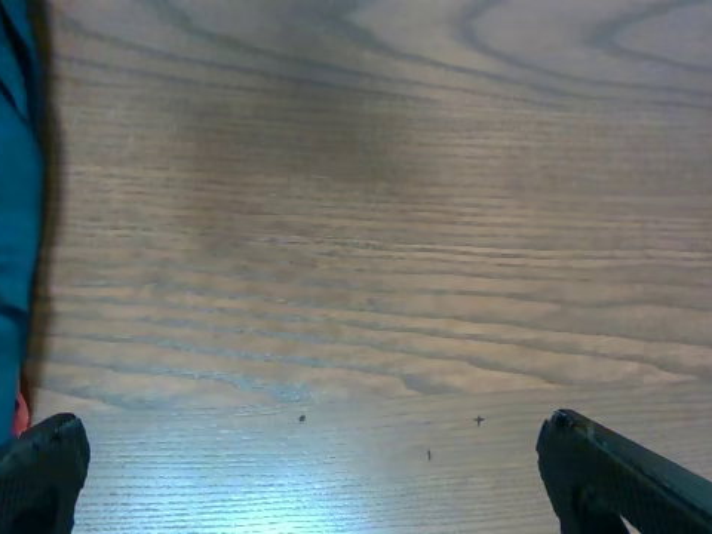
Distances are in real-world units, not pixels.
point-to-point distance the spot at pixel (505,156)–the spot at pixel (298,343) - 19cm
distance the spot at pixel (694,61) to the spot at pixel (294,279) - 35cm
the spot at pixel (187,60) camera range - 29cm
distance from camera to the spot at pixel (110,324) - 26cm
the spot at pixel (694,61) camera distance - 38cm
more remote of the spot at pixel (505,156) and the spot at pixel (298,343) - The spot at pixel (505,156)
the spot at pixel (294,279) distance to camera - 29cm
